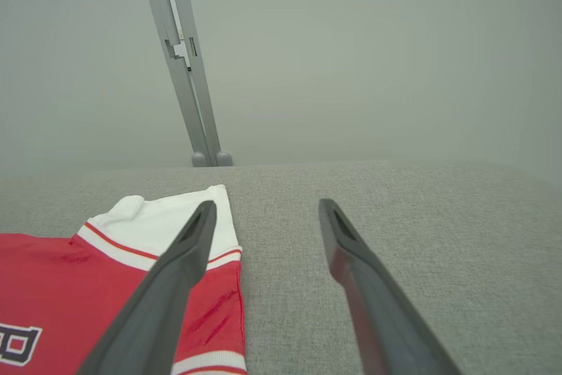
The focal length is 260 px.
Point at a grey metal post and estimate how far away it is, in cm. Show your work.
Location: (186, 84)
Edges: (173, 87), (205, 78)
Span in the image = √((205 − 173)² + (87 − 78)²) = 33 px
True span ≈ 7.6 cm
Distance from the camera = focal length × true span / span in the image = 260 × 7.6 / 33 = 59.9 cm
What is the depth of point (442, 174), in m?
0.298
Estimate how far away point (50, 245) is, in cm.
24.7
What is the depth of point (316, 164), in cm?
34.1
